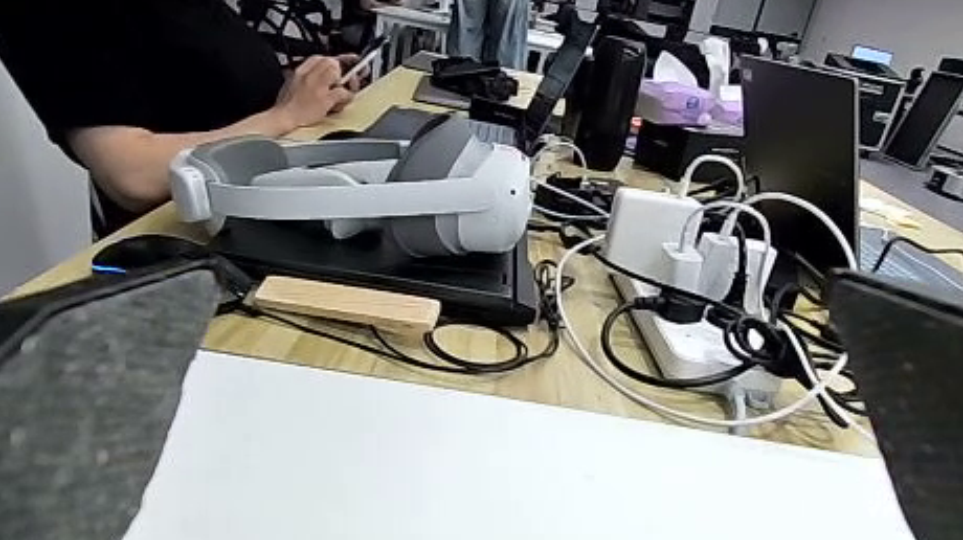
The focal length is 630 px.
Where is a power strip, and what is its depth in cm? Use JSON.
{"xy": [687, 352], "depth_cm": 45.8}
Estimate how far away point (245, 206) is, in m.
0.458
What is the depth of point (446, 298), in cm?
47.6
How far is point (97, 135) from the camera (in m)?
0.743
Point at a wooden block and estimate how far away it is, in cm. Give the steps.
Position in the image: (394, 312)
Edges: (258, 290), (437, 320)
Apparent size = sqrt((437 - 258)**2 + (320 - 290)**2) = 181 px
Physical size ~ 12.9 cm
Depth = focal length * physical size / apparent size = 630 * 12.9 / 181 = 44.9 cm
